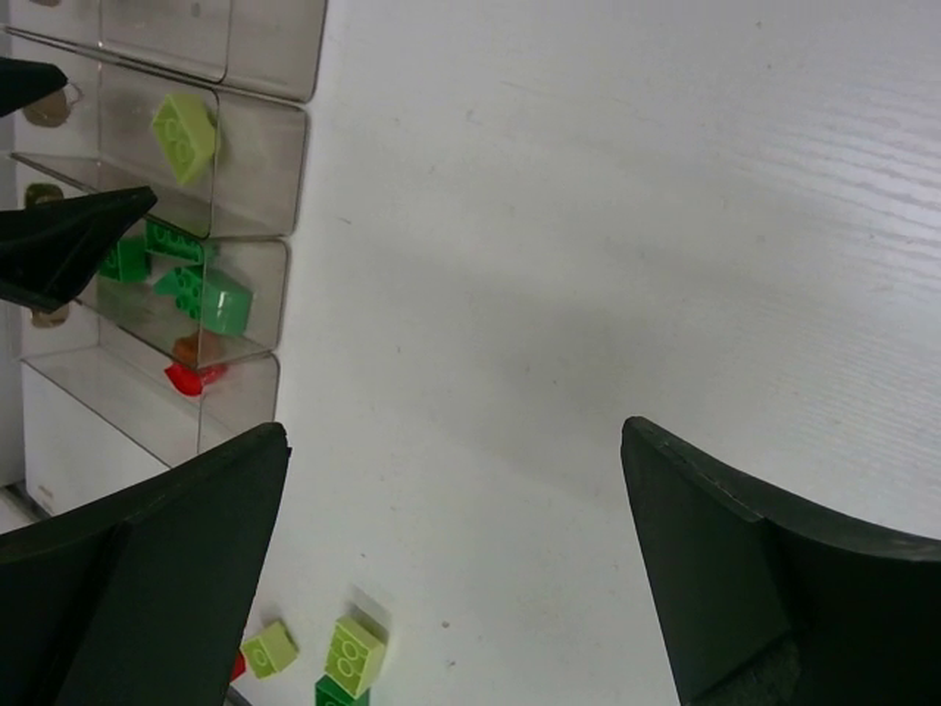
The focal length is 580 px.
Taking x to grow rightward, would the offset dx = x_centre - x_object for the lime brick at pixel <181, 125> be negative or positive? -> positive
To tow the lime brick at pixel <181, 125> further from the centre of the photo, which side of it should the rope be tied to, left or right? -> left
